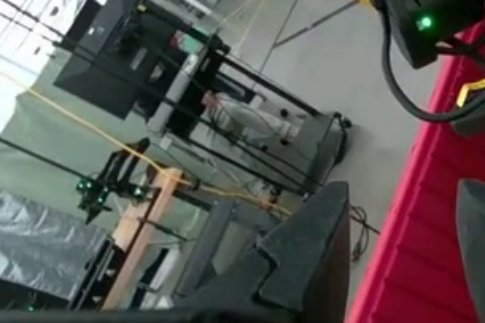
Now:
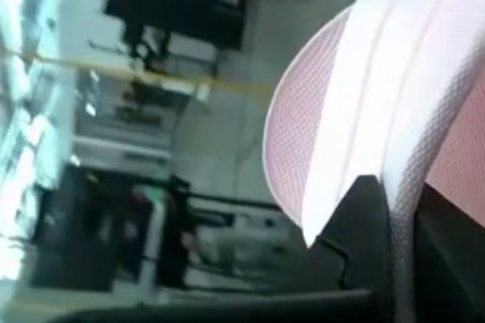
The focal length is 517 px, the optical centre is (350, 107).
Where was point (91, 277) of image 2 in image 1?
[110, 98]
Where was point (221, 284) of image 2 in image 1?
[221, 150]
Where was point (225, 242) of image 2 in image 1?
[238, 115]
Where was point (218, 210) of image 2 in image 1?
[242, 83]
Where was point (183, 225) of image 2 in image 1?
[208, 84]
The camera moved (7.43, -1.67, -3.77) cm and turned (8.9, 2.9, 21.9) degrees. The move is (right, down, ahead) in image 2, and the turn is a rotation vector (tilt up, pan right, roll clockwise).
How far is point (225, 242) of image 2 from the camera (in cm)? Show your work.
Match in image 1: (238, 115)
Lens distortion: small
Without the rotation = (238, 115) rotated by (-8.9, -2.9, -21.9) degrees = (235, 243)
Shift in x = 235 − 225 = 10 px
Pixels from centre = 235 − 350 = -115 px
Depth = (focal length × move right − pixels from centre × move ahead) / shift = (517 × 7.43 − (-115) × (-3.77)) / 10 = (3841.31 − 433.55) / 10 = 3407.76 / 10 = 340.8 cm
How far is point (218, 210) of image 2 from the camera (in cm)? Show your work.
Match in image 1: (242, 83)
Lens distortion: small
Without the rotation = (242, 83) rotated by (-8.9, -2.9, -21.9) degrees = (228, 210)
Shift in x = 228 − 218 = 10 px
Pixels from centre = 228 − 350 = -122 px
Depth = (focal length × move right − pixels from centre × move ahead) / shift = (517 × 7.43 − (-122) × (-3.77)) / 10 = (3841.31 − 459.94) / 10 = 3381.37 / 10 = 338.1 cm
